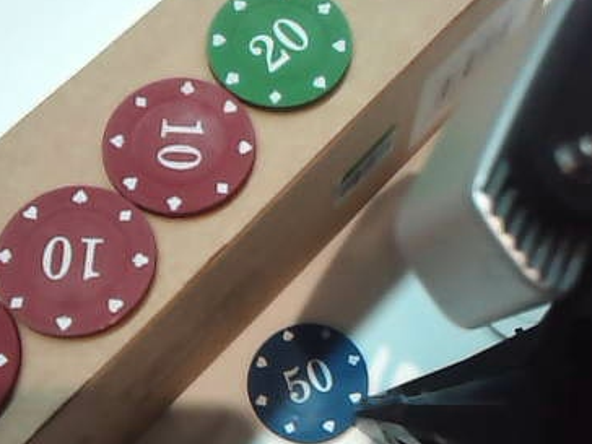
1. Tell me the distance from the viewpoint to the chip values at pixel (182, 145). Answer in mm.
187 millimetres
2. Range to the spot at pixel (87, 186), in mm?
183 millimetres
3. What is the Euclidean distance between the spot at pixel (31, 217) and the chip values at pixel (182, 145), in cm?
4.1 centimetres
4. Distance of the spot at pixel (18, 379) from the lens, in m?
0.167 metres
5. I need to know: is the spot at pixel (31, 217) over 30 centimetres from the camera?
no
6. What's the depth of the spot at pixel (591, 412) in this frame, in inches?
6.0 inches
